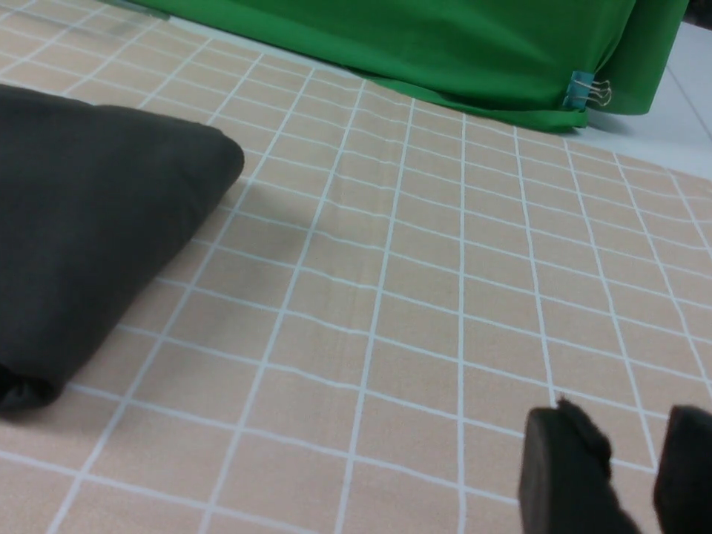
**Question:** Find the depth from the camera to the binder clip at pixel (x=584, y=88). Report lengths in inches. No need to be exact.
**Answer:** 25 in from the camera.

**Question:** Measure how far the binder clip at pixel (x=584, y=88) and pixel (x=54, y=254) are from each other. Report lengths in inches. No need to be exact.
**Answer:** My estimate is 20 in.

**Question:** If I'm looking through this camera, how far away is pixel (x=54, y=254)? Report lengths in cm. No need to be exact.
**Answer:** The depth is 29 cm.

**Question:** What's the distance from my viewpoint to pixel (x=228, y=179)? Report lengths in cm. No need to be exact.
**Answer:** It's 39 cm away.

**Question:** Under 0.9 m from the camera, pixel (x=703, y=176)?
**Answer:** Yes.

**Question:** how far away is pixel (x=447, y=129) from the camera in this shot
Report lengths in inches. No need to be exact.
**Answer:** That's 23 in.

